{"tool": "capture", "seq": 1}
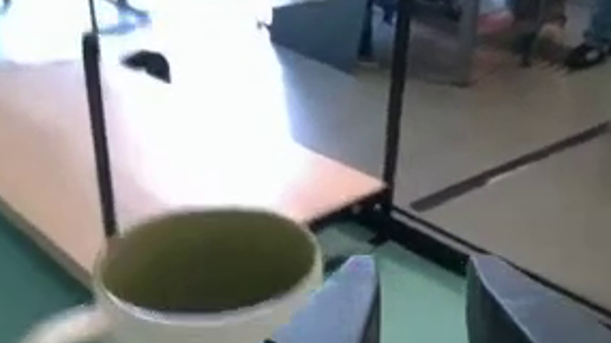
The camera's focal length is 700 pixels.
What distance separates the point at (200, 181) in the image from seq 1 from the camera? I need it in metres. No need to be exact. 0.45
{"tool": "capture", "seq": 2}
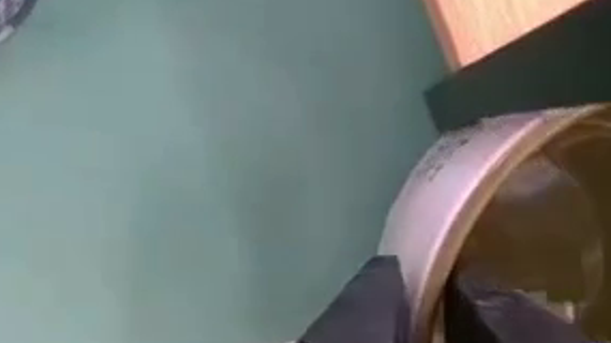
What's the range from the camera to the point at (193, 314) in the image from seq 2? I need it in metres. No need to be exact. 0.18
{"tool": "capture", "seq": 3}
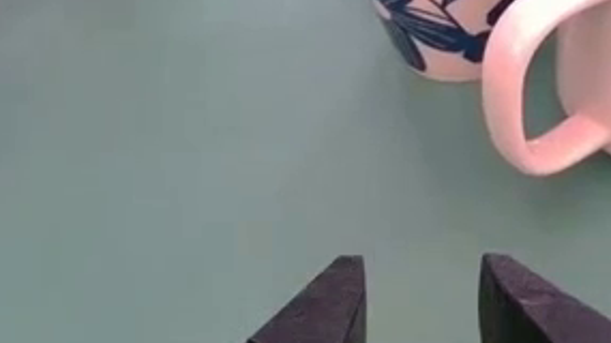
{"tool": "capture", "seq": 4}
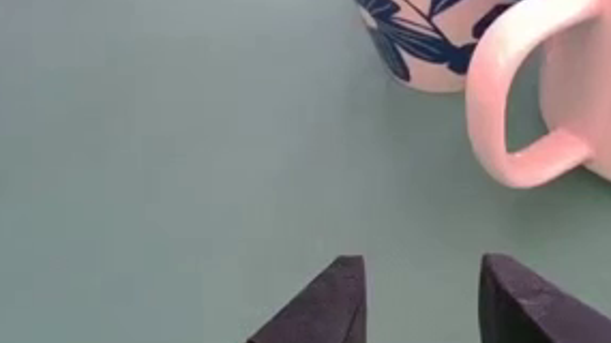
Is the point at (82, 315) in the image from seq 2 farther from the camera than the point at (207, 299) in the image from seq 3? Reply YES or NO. NO
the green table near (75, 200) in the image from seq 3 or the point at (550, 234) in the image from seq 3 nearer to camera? point at (550, 234) in the image from seq 3
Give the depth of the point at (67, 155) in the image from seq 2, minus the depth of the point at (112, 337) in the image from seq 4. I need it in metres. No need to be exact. -0.07
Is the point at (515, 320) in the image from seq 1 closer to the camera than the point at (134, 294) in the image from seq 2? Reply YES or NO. YES
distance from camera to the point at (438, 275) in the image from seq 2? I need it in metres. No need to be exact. 0.09
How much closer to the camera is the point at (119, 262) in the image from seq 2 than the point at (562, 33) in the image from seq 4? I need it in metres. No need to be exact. 0.03
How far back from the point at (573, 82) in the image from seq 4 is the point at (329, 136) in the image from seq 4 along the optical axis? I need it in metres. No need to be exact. 0.08
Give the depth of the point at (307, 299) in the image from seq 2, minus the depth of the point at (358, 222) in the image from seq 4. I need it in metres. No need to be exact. -0.08
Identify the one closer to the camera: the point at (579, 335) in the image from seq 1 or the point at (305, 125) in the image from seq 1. point at (579, 335) in the image from seq 1
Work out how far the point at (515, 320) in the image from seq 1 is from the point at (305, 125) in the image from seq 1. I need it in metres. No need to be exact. 2.32
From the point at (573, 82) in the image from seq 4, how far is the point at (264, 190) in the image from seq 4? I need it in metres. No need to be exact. 0.12
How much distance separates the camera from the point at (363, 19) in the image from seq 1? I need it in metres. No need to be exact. 2.86
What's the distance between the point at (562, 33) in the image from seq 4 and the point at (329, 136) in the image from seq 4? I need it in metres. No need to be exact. 0.11
